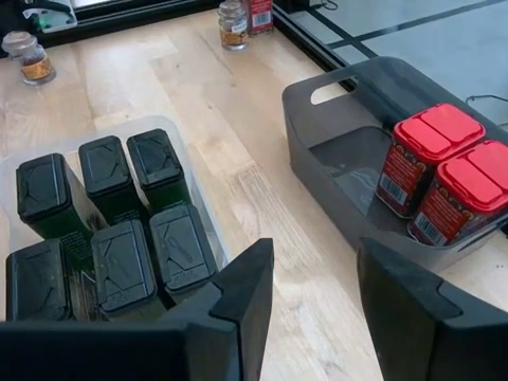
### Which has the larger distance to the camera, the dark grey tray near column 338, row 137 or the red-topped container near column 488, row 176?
the dark grey tray

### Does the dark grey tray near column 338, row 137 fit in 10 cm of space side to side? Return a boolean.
false

